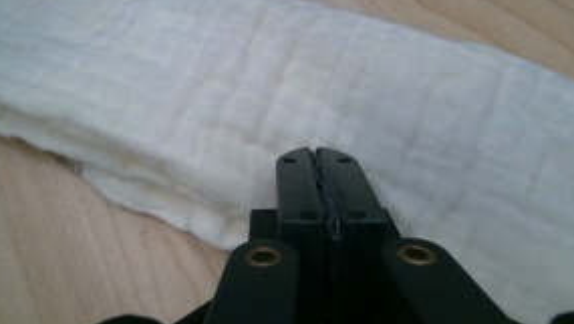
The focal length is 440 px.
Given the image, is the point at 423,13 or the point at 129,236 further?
the point at 423,13

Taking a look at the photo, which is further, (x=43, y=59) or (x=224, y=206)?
(x=43, y=59)

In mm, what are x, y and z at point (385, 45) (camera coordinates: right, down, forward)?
(30, -36, 133)

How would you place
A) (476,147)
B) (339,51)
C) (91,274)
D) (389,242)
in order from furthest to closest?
(339,51) → (91,274) → (476,147) → (389,242)

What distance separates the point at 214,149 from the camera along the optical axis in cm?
10.7

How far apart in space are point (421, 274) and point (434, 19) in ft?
0.34

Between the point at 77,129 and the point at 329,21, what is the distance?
8.5cm

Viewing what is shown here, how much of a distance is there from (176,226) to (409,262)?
71 mm

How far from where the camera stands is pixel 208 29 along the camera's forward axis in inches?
5.36

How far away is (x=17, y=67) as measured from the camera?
139 millimetres

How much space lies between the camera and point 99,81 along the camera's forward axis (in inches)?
5.36

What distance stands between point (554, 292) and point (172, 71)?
0.361 feet

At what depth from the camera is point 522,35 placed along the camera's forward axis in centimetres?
13.6

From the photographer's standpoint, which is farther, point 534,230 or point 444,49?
point 444,49

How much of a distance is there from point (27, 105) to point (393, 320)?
0.12 metres

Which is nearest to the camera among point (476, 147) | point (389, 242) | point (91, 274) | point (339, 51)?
point (389, 242)

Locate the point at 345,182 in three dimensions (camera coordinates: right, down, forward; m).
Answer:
(0.011, 0.004, 0.084)

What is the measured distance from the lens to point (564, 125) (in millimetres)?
95

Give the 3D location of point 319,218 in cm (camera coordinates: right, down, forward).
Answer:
(0.5, 1.0, 7.5)

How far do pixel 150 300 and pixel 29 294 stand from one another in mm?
34

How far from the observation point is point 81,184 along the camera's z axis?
127mm

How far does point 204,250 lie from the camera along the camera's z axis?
11.5 cm

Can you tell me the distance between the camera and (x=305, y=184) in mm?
86
